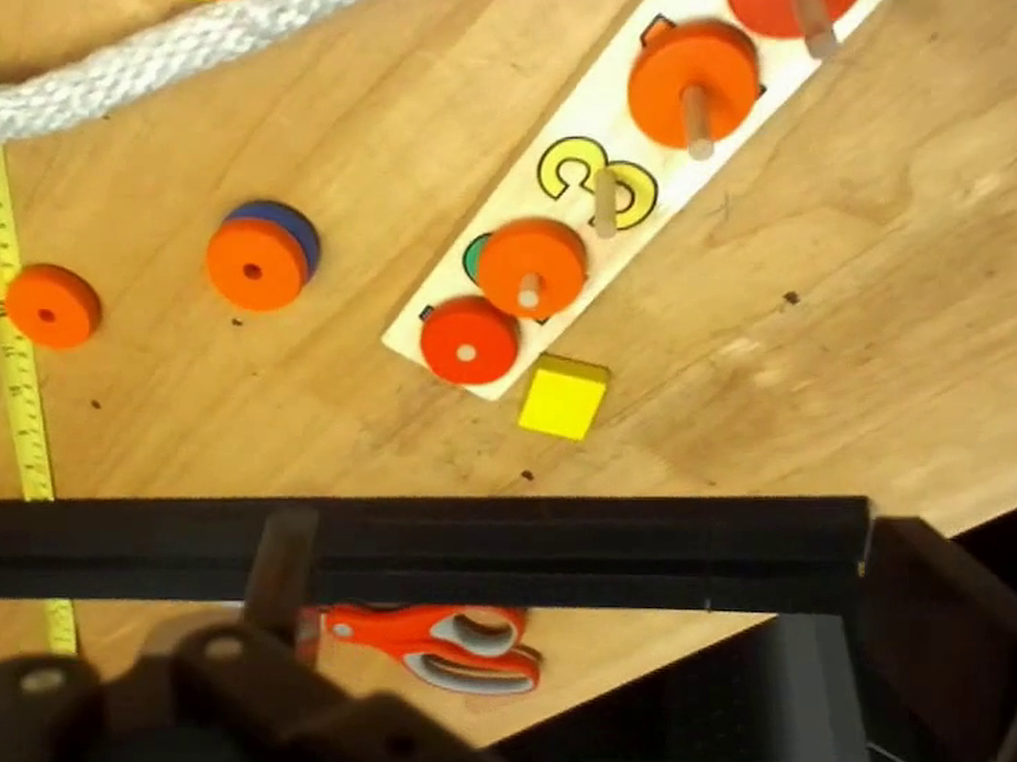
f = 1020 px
Prompt: For a two-finger grasp, how wide is the loose yellow block at column 564, row 396?
Response: 2.9 centimetres

Prompt: Let me check the distance from the board at column 514, row 198 to the loose yellow block at column 564, row 396.
Response: 9.3 centimetres

Prompt: Of the loose yellow block at column 564, row 396 and the board at column 514, row 198, which one is farther from the camera?
Response: the loose yellow block

